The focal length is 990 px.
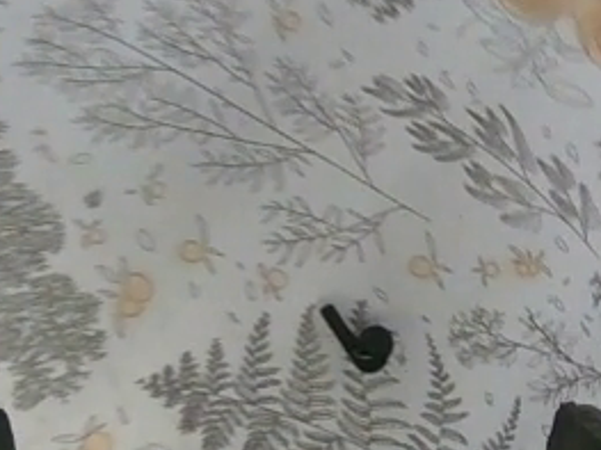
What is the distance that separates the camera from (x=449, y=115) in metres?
0.393

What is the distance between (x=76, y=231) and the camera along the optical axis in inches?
14.49

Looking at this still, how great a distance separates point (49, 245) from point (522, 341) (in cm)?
18.4

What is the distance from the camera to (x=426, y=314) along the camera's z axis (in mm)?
381

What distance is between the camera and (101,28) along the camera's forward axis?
37.9 cm

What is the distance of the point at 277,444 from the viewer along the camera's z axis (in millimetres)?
367

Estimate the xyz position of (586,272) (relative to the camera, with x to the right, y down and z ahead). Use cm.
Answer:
(11.2, 1.9, 39.2)

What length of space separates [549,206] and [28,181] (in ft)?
0.659

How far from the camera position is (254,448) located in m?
0.366

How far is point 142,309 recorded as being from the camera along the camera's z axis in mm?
368

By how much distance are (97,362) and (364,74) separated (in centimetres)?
15.0

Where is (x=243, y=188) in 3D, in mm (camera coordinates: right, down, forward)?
(-22, -13, 378)

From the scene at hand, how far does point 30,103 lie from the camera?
0.372 meters

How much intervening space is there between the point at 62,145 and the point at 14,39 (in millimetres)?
43

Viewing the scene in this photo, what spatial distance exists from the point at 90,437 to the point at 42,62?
14.1 centimetres

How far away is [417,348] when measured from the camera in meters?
0.379

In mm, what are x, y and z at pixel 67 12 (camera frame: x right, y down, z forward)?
(-88, -79, 378)
